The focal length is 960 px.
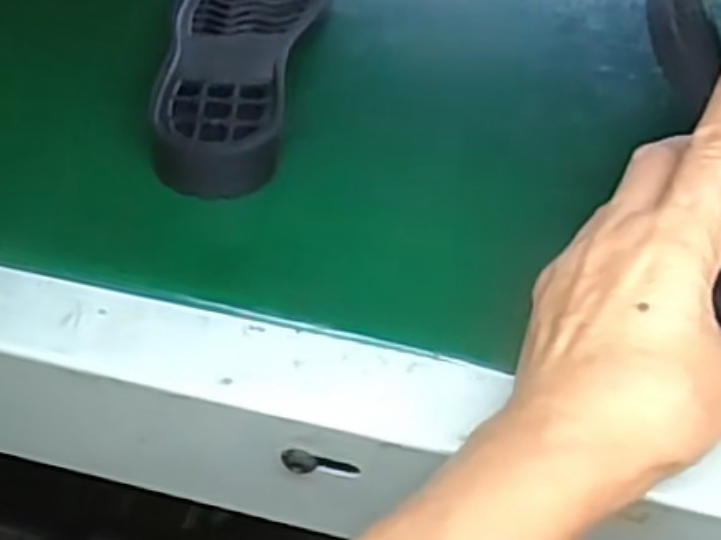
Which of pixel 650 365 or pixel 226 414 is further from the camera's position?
pixel 226 414

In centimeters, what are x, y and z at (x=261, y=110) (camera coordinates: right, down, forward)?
(-4.5, -7.2, 43.3)

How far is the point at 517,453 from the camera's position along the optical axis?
280 mm

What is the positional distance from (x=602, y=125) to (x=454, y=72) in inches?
3.07

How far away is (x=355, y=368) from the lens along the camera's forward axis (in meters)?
0.356

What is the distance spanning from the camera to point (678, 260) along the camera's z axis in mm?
312

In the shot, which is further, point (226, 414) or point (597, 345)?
point (226, 414)

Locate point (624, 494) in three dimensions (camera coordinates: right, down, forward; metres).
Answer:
(0.077, 0.066, 0.290)

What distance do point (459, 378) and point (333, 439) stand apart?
0.168 ft

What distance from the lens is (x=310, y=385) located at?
1.144ft

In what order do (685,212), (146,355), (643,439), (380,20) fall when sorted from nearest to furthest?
(643,439)
(685,212)
(146,355)
(380,20)

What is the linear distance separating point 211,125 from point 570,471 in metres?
0.224

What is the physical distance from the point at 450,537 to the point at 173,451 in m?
0.151

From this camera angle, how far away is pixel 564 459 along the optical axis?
278 millimetres

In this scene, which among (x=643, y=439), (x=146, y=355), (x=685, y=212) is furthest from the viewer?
(x=146, y=355)

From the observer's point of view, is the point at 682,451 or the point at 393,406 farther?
the point at 393,406

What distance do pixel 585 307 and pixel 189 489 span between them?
0.172 metres

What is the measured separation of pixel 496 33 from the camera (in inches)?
20.45

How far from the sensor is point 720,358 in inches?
12.21

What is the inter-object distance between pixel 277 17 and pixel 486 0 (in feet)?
0.383

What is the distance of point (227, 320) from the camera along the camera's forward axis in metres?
0.368

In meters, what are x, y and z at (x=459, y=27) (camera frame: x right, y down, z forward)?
(0.053, -0.130, 0.522)

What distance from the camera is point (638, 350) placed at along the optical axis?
0.301m
